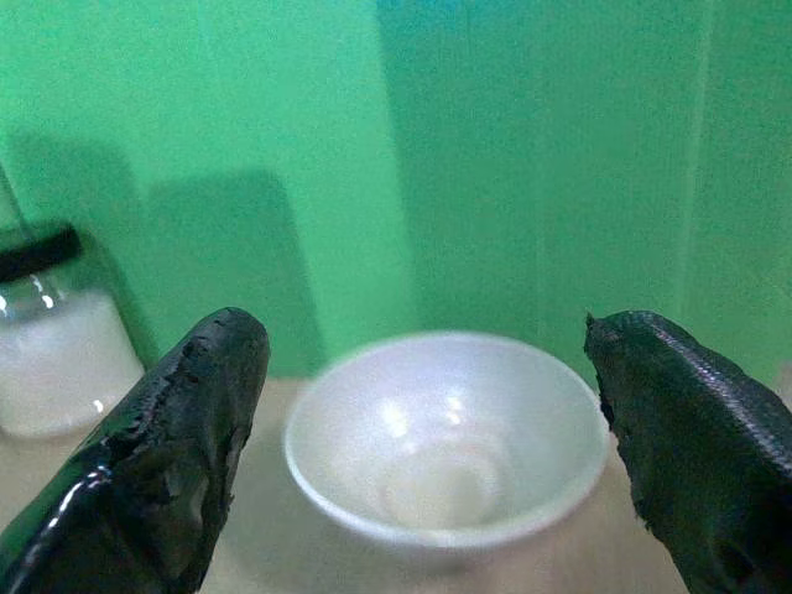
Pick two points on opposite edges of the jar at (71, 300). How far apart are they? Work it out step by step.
Real size ~ 15.1 cm
Endpoints: (71, 227), (71, 430)
Size in pixels = 430 - 227 = 203 px
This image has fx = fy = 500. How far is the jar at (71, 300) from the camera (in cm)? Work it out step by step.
Depth = focal length * real size / size in pixels = 500 * 15.1 / 203 = 37.2 cm
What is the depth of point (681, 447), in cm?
7.1
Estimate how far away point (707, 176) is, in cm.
25.6
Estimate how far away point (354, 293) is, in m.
0.345
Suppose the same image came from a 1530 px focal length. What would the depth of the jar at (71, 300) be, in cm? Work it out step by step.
Depth = focal length * real size / size in pixels = 1530 * 15.1 / 203 = 113.8 cm
